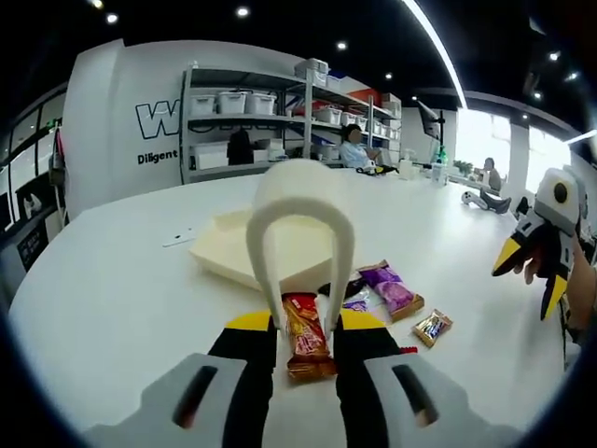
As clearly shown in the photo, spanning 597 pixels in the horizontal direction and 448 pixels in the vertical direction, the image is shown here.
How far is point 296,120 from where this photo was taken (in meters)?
2.13

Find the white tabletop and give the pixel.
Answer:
(121, 280)

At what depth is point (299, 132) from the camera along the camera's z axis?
9.140 ft

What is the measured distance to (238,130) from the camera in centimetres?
234.3

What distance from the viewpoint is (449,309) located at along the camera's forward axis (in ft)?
0.51

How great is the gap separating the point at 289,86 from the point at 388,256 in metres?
2.70

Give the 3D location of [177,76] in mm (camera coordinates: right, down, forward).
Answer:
(-1580, -1863, 1567)

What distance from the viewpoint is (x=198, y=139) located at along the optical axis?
2093 millimetres

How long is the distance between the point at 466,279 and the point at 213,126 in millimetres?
2724

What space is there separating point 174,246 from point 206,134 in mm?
2436

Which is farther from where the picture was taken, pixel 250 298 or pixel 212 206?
pixel 212 206

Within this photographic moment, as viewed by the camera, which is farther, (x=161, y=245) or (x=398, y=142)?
(x=398, y=142)

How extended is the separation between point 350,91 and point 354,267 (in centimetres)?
424.8

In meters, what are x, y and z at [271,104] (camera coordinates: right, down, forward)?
(-0.345, -1.338, 1.897)

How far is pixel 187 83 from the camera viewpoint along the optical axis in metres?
1.27

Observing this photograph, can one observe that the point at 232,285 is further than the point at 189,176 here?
No

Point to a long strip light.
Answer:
(438,47)

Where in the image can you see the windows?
(480,135)

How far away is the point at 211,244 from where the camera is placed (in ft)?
0.79

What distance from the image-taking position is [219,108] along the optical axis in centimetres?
165.5
